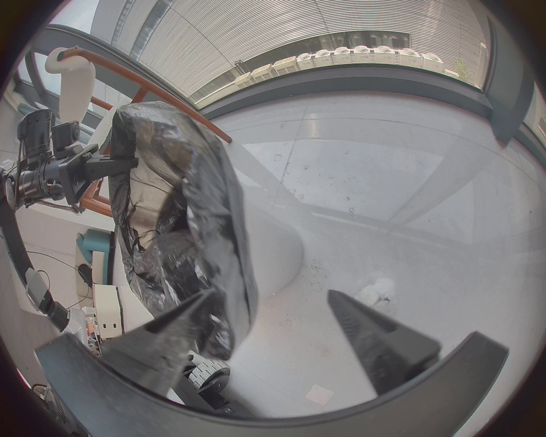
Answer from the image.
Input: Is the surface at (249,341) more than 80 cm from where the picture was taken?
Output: no
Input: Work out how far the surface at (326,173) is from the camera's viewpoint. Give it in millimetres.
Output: 340 mm
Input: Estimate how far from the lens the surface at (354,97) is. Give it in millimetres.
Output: 337 mm
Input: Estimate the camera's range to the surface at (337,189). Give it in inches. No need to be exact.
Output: 13 in
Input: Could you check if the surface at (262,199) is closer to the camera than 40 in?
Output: yes
